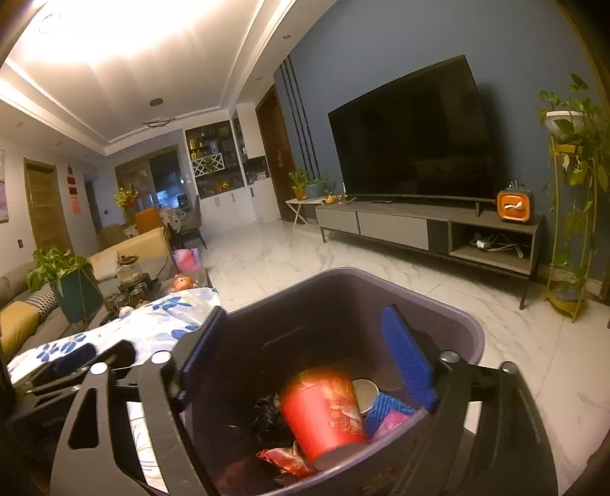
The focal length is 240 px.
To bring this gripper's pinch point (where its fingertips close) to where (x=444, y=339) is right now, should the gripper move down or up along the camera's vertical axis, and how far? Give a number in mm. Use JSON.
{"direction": "down", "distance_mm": 38}

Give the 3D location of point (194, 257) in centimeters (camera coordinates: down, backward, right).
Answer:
(6.2, -202.9, -102.6)

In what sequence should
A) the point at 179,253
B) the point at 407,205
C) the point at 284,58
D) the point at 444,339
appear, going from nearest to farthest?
the point at 444,339, the point at 407,205, the point at 179,253, the point at 284,58

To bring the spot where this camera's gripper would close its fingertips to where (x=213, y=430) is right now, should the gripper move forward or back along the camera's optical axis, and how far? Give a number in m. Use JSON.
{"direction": "forward", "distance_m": 0.028}

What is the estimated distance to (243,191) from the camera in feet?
15.090

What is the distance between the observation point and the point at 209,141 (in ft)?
13.689

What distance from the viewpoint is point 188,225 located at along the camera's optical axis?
316.9cm

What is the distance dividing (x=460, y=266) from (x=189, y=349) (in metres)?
1.556

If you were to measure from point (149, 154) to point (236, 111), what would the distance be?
1966 mm

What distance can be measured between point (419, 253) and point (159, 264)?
1.939 metres

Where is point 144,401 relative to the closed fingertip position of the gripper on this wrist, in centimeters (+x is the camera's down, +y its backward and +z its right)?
(0.9, 8.1, -5.0)

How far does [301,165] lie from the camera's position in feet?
10.074

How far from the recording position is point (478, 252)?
0.971 meters

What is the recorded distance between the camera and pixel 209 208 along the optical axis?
14.631ft

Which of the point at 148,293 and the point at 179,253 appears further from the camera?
the point at 179,253

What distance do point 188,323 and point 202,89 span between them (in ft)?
13.165

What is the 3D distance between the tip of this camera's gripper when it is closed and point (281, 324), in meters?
0.177

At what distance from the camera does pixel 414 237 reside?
4.283ft

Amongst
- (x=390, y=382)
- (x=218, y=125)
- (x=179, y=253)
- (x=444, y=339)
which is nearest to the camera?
(x=444, y=339)

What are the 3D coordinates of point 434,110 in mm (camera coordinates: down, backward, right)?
(-819, -1053, 759)

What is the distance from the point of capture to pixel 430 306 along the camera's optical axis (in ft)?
0.584

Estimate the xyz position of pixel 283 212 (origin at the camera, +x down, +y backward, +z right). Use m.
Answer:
(-0.701, -4.280, -0.404)

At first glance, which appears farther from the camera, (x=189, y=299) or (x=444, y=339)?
(x=189, y=299)

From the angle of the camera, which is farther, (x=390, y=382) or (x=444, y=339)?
(x=390, y=382)

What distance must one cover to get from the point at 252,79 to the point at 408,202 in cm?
297.1

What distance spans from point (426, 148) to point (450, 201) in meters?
0.387

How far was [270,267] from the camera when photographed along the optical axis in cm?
211.2
